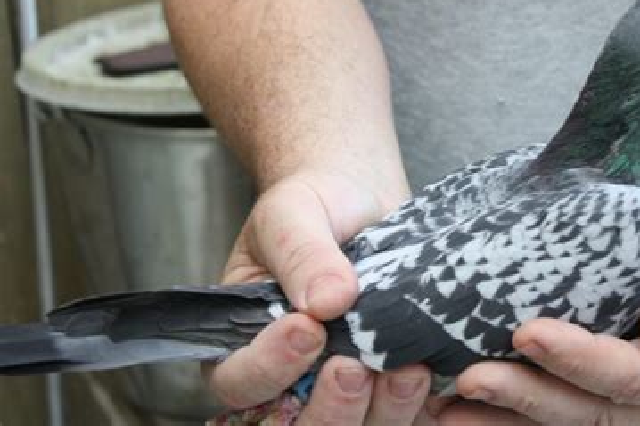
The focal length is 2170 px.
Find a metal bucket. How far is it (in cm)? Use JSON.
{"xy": [150, 220], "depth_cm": 228.8}
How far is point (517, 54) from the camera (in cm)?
173.8
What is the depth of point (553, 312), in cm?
142.5
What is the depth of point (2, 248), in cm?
260.1
